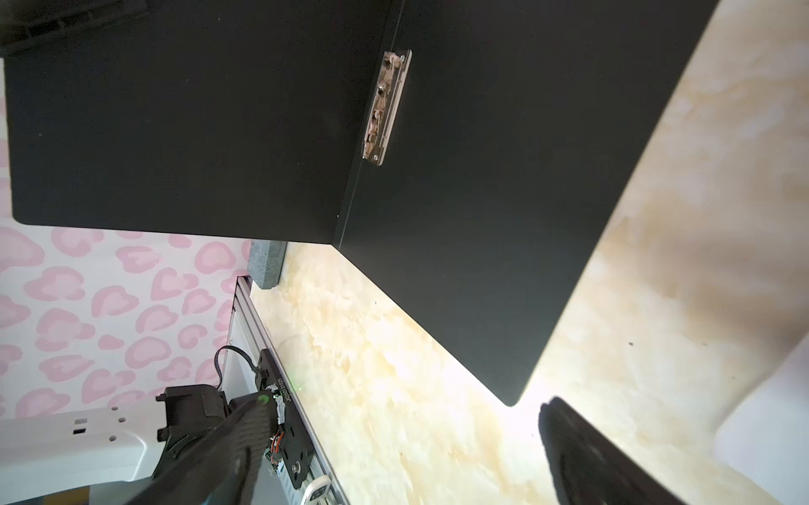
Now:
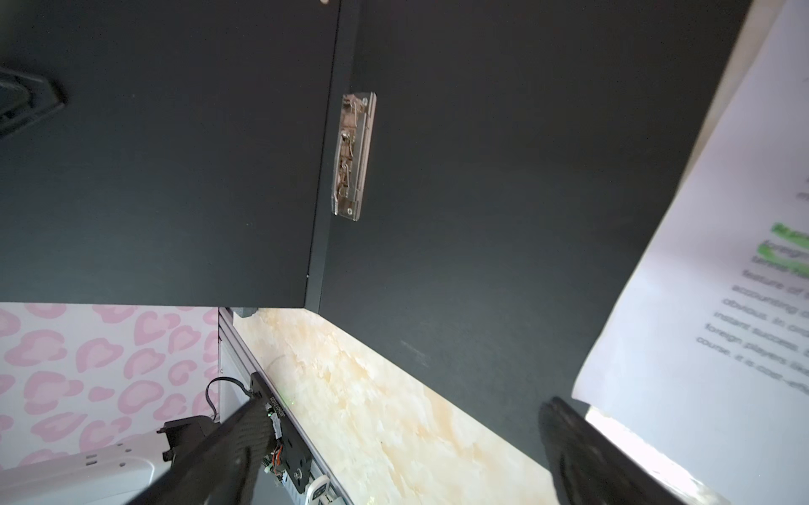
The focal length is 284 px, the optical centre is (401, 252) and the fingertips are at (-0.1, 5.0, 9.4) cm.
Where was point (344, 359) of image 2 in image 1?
[369, 351]
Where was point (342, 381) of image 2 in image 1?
[362, 375]
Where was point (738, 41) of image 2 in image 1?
out of view
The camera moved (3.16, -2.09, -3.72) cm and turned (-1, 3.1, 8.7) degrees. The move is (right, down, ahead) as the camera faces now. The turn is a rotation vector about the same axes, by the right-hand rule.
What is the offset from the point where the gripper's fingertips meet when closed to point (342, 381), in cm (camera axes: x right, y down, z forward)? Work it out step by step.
Match in image 1: (362, 375)
Lens distortion: small
With the camera's turn undone = (362, 375) rotated by (1, -3.1, -8.7) degrees = (365, 376)
Shift in x = 365 - 342 = 23 px
Pixels from centre = 365 - 401 = -36 px
Depth = (focal length * move right - pixels from centre * move ahead) / shift = (284 * 3.16 - (-36) * (-3.72)) / 23 = (897.44 - 133.92) / 23 = 763.52 / 23 = 33.2 cm
Right of the camera ~ -7.0 cm
Down from the camera ~ 14.1 cm
From the fingertips = (right, down, depth) - fingertips = (-7.0, 14.1, 33.2) - (-0.1, 5.0, 9.4) = (-6.9, 9.1, 23.8) cm
Between the fingers? no
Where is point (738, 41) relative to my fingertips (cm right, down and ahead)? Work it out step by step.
Match in image 1: out of view, so can't triangulate
Depth ~ 11.6 cm
Right of the camera ~ 13.7 cm
Down from the camera ~ -8.1 cm
From the fingertips = (right, down, depth) - fingertips = (13.7, -8.1, 11.6) - (-0.1, 5.0, 9.4) = (13.8, -13.1, 2.2) cm
Between the fingers? no
